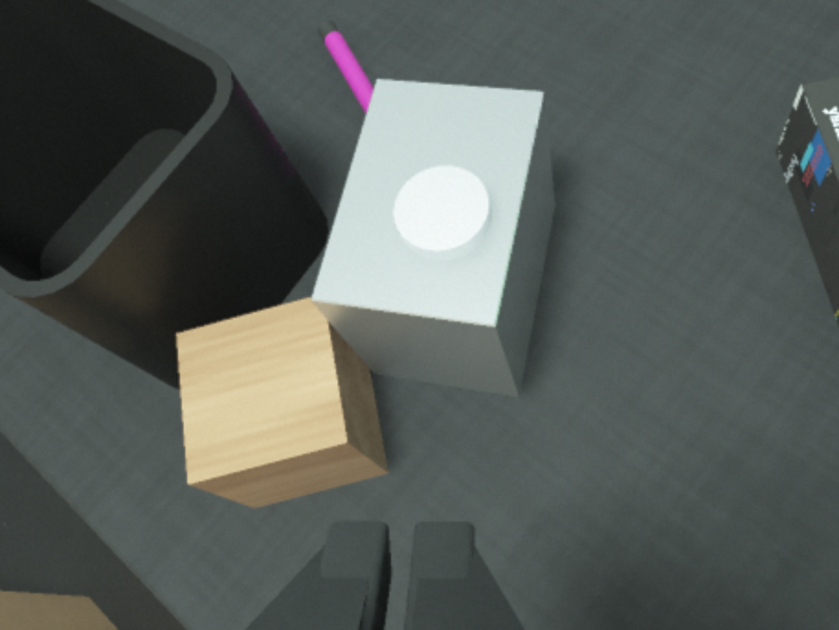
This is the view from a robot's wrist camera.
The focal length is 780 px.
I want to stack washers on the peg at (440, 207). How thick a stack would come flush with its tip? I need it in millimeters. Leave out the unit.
7
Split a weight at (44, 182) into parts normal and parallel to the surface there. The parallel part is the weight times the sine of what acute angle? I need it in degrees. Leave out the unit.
90
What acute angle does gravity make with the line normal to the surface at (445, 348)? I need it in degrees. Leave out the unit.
90
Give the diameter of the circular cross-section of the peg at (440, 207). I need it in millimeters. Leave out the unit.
27
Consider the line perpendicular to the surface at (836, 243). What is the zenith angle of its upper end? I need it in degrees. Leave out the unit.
90
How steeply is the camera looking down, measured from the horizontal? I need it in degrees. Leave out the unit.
65
